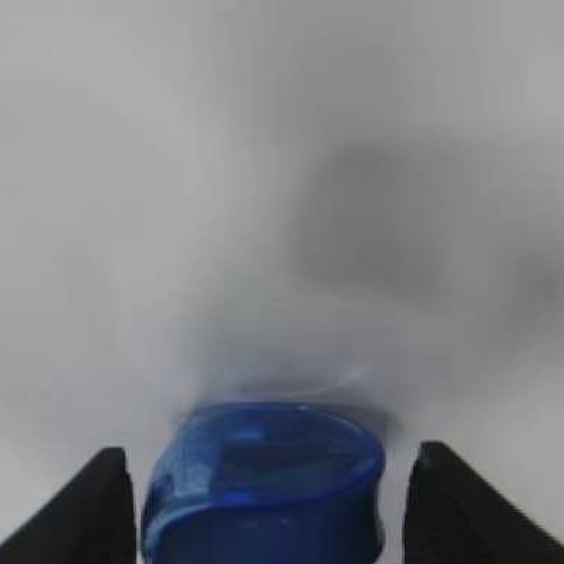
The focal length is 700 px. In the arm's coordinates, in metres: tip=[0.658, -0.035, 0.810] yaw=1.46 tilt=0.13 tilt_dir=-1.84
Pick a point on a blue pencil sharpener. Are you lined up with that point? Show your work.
Blue pencil sharpener: pixel (266, 497)
Going straight down, the gripper lands at: (265, 463)
Offset right in the picture ≈ 0.001 m
Offset up in the picture ≈ 0.005 m, ignoring height (the point only appears below the landing spot because of the viewpoint)
Picture right, in the arm's axes = (cos(yaw), sin(yaw)) = (cos(1.46), sin(1.46)) = (0.111, 0.994)
Picture up, in the arm's axes = (-sin(yaw), cos(yaw)) = (-0.994, 0.111)
Move = offset right × picture right + offset up × picture up = 0.001 × (0.111, 0.994) + 0.005 × (-0.994, 0.111) = (-0.005, 0.002) m
Target = tip + move = (0.658, -0.035) + (-0.005, 0.002) = (0.653, -0.033) m
Length of the move = √((-0.005)² + 0.002²) = 0.005 m
Lined up (within 0.02 m)? 0.005 < 0.02, so yes
